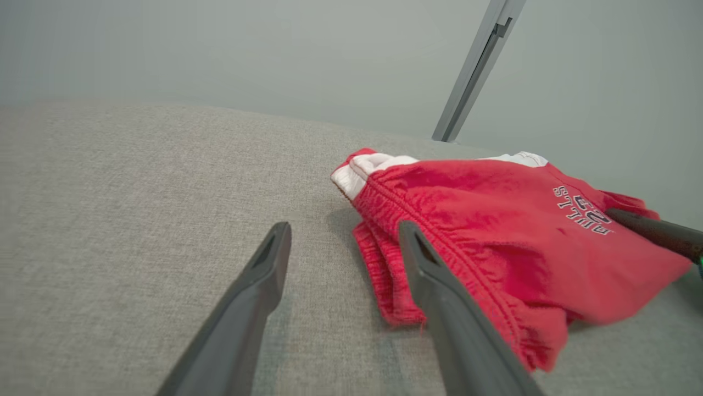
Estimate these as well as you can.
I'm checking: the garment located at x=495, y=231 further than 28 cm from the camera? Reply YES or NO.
NO
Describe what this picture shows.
A crumpled red and white piece of clothing lies on a grey surface in front of a pale wall, with dark gripper fingers reaching in from the bottom of the view.
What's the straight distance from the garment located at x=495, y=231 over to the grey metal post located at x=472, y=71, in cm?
Roughly 54.3 cm
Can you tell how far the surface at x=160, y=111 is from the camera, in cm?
Roughly 26.3 cm
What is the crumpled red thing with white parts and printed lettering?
A piece of clothing
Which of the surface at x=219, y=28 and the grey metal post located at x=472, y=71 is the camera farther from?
The grey metal post located at x=472, y=71
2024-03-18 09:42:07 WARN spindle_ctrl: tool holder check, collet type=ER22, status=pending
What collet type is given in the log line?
ER22
